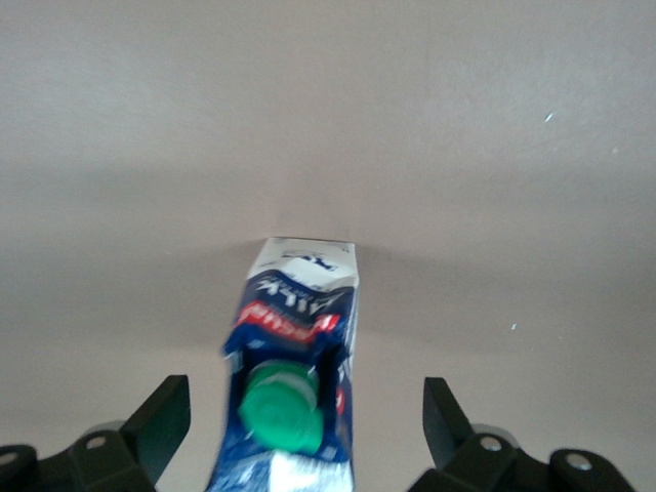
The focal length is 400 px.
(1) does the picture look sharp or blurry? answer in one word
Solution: blurry
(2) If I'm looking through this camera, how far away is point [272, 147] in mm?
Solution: 322 mm or so.
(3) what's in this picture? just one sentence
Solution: a blue and white carton with a green cap sits on a plain pale surface, with two black gripper fingers at the bottom of the view.
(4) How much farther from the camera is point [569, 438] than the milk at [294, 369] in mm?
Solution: Just about 232 mm.
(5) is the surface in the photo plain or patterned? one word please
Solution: plain
